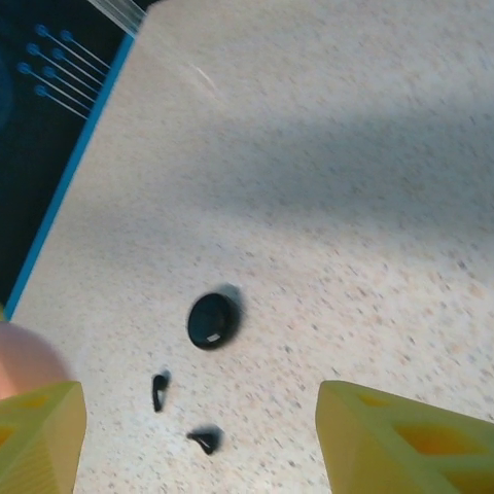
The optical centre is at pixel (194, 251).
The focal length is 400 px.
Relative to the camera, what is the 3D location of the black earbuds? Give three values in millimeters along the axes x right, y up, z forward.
-30, -127, 368
